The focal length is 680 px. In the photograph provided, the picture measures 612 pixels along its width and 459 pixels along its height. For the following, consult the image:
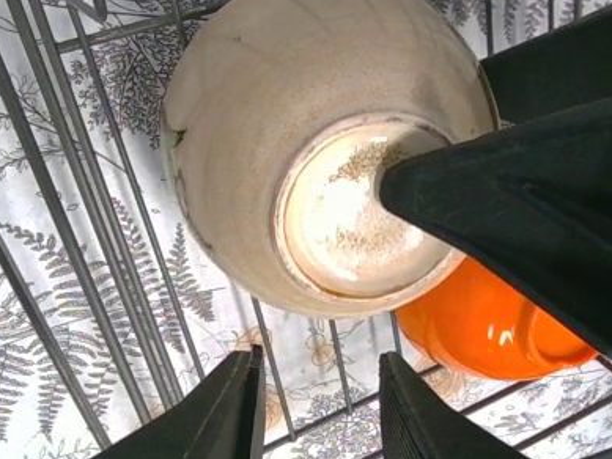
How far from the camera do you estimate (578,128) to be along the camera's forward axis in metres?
0.153

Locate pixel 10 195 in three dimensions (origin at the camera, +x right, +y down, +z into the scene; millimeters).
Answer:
(-105, -12, 246)

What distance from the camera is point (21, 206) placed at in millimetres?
248

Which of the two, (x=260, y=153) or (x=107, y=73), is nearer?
(x=260, y=153)

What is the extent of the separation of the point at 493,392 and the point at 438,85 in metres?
0.259

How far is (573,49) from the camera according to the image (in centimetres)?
22.9

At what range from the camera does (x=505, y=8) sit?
0.981ft

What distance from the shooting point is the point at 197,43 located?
0.204m

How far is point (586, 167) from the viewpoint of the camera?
15.6cm

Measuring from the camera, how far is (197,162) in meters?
0.193

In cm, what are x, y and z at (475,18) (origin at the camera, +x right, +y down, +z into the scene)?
(7.4, -9.1, 29.5)

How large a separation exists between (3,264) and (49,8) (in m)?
0.093

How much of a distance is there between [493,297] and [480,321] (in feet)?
0.040

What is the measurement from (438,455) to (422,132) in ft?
0.384

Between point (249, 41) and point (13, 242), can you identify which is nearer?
point (249, 41)

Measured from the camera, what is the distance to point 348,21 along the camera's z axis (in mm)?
184

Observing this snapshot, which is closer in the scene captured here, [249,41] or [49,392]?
[249,41]
